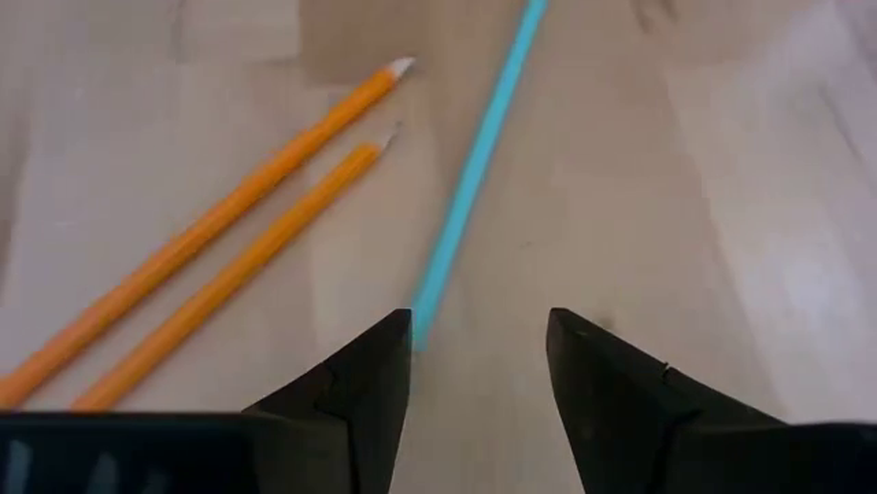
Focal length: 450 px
Query: In a left-to-right mirrored copy of this picture, which half holds the orange pencil at (x=114, y=303): right or left?
A. left
B. right
Result: B
Query: Reading the photo right to left like a line of Arabic text, do you come to the orange pencil at (x=114, y=303) before or after the photo's centre?
A. before
B. after
Result: B
